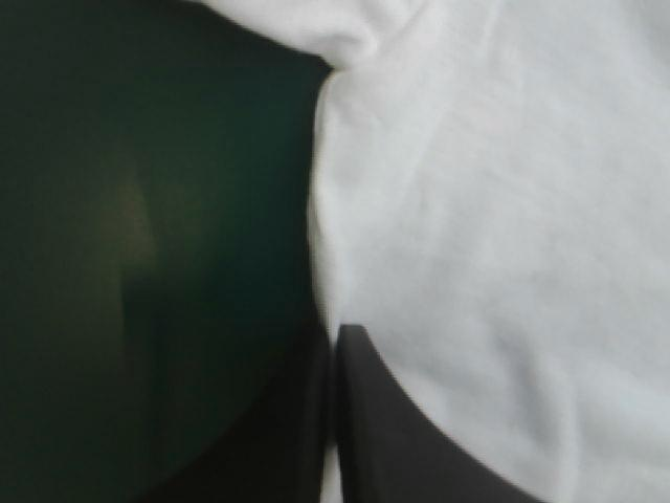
Need the farther of the surface at (229, 485) and the surface at (353, 48) from the camera. Answer in a sentence. In this photo, of the surface at (229, 485) and the surface at (353, 48), the more distant one is the surface at (353, 48).
Let me know the depth of the surface at (635, 42). Answer in a sentence. The estimated depth of the surface at (635, 42) from the camera is 10.7 cm.
Let me know the depth of the surface at (93, 323). Answer in a sentence. In camera coordinates, the surface at (93, 323) has a depth of 12.1 cm.
please estimate depth for the surface at (571, 195)
Answer in a sentence. Measured from the camera, the surface at (571, 195) is 11.4 cm away.
How far from the camera would you say the surface at (477, 307) is? Answer in a sentence. Measured from the camera, the surface at (477, 307) is 11.9 cm away.
